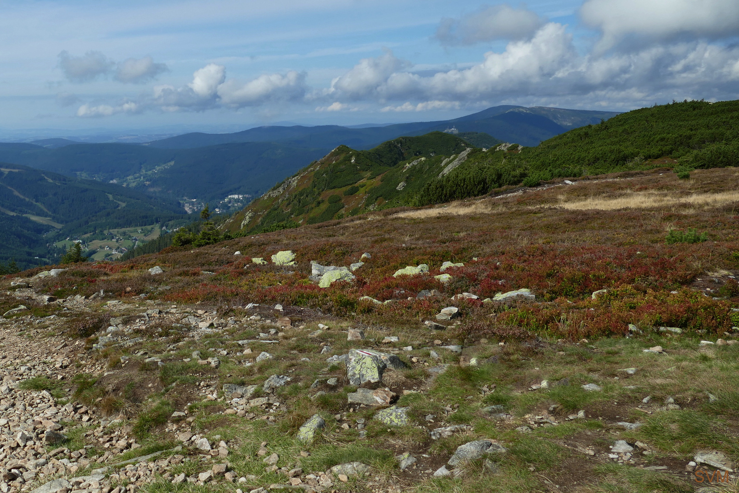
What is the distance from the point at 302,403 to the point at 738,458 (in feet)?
21.3

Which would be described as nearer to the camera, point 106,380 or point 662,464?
point 662,464

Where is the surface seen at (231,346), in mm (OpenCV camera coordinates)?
(-4169, 3006, 11070)

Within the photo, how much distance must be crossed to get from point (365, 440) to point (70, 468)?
5.12 metres

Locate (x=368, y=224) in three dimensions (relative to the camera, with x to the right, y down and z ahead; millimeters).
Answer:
(-97, -2349, 38969)

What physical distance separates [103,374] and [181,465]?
538 cm

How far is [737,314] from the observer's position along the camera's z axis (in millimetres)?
8969

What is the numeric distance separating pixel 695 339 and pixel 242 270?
813 inches

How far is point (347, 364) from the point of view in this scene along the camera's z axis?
867 cm

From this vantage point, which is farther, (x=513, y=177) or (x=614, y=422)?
(x=513, y=177)

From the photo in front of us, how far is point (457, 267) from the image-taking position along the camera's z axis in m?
16.7

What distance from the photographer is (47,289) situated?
20.2 m

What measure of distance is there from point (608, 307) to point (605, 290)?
1426 mm

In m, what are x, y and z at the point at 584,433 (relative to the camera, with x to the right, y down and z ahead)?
(3.20, 2.79, 5.47)

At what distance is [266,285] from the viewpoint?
18344 millimetres

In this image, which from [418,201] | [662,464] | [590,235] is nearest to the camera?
[662,464]

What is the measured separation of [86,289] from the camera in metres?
19.4

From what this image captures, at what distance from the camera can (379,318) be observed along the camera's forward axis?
1274cm

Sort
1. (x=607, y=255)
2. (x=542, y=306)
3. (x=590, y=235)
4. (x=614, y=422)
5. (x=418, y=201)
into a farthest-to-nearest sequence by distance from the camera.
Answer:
1. (x=418, y=201)
2. (x=590, y=235)
3. (x=607, y=255)
4. (x=542, y=306)
5. (x=614, y=422)

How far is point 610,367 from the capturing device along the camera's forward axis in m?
7.58

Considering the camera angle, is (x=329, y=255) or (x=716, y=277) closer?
(x=716, y=277)

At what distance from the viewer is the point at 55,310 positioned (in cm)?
1612

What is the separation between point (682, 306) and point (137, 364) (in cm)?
1451
